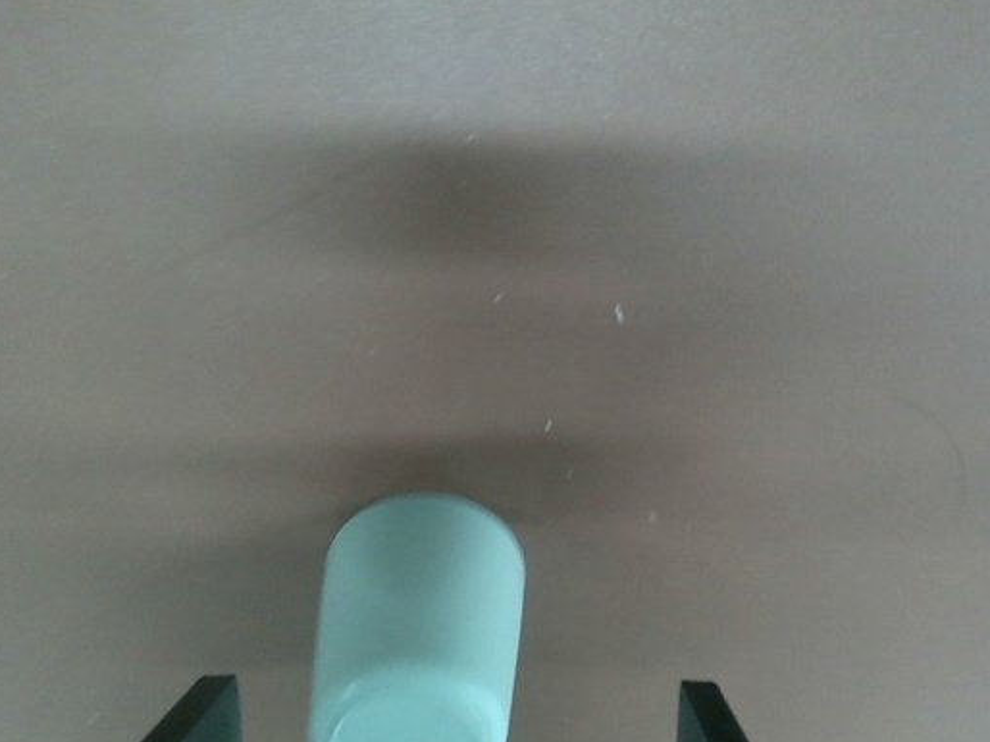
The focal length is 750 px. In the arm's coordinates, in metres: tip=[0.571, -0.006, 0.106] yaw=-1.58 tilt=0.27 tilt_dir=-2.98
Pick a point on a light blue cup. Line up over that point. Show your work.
Light blue cup: pixel (424, 573)
Where the gripper would land: (468, 480)
Offset right in the picture ≈ -0.015 m
Offset up in the picture ≈ -0.014 m
Picture right, in the arm's axes = (cos(yaw), sin(yaw)) = (cos(-1.58), sin(-1.58)) = (-0.009, -1.000)
Picture up, in the arm's axes = (-sin(yaw), cos(yaw)) = (1.000, -0.009)
Move = offset right × picture right + offset up × picture up = -0.015 × (-0.009, -1.000) + (-0.014) × (1.000, -0.009) = (-0.014, 0.015) m
New position = tip + move = (0.571, -0.006) + (-0.014, 0.015) = (0.557, 0.009) m
Distance to move = √((-0.014)² + 0.015²) = 0.021 m
Lined up before moving (within 0.02 m)? 0.021 ≥ 0.02, so no
